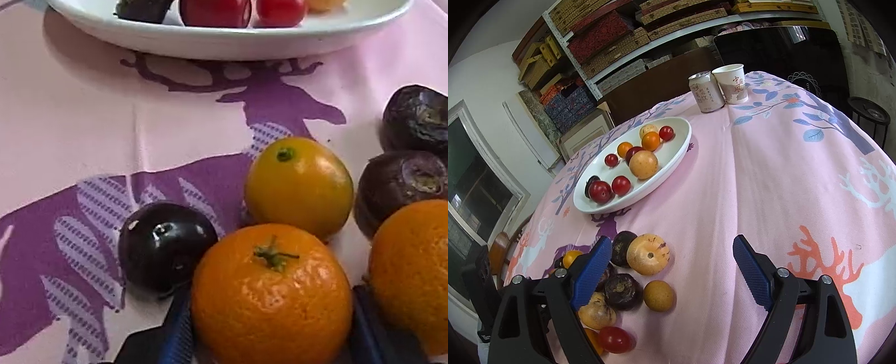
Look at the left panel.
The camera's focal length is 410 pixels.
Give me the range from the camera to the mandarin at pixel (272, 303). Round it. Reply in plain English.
The scene depth at the mandarin at pixel (272, 303) is 10cm.
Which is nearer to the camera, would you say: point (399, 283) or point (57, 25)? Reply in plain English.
Between point (57, 25) and point (399, 283), the nearer to the camera turns out to be point (399, 283).
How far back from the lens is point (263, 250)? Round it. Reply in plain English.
From the viewpoint of this photo, point (263, 250) is 10cm away.
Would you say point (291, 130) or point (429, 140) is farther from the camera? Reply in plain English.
Of point (291, 130) and point (429, 140), the more remote from the camera is point (291, 130).
